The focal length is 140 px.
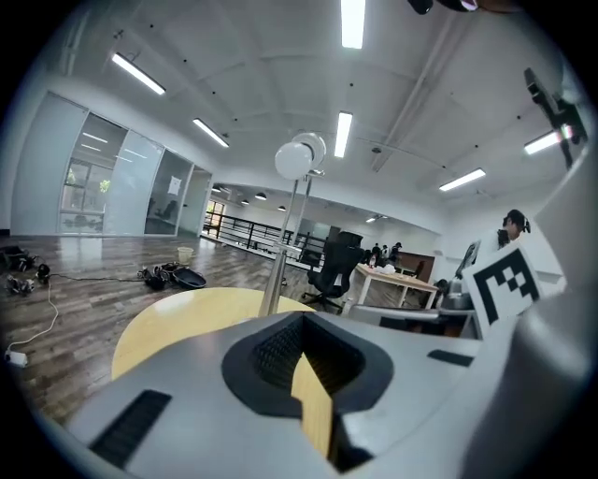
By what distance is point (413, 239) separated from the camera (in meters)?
4.68

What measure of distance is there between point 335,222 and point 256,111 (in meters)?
4.34

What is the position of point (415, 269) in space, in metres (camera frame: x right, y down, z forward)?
(4.349, 1.126, 4.437)

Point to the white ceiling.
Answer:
(262,55)

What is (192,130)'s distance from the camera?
114.15 inches

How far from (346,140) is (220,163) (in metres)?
4.58

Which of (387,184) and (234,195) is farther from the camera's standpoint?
(234,195)

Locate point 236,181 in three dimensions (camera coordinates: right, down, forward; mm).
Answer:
(-2170, -1988, 4370)

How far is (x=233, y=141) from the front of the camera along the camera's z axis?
4068 mm

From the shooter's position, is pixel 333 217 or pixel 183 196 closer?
pixel 183 196

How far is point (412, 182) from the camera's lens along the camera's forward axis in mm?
3456

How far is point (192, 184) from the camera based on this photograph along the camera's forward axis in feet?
14.09

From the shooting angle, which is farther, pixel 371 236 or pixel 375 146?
pixel 371 236

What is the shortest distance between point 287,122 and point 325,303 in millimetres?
4145

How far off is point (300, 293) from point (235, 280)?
1126 mm

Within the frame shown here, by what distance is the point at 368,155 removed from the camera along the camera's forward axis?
327.0 centimetres

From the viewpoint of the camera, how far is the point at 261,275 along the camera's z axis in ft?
8.98

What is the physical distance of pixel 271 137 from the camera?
3696 millimetres
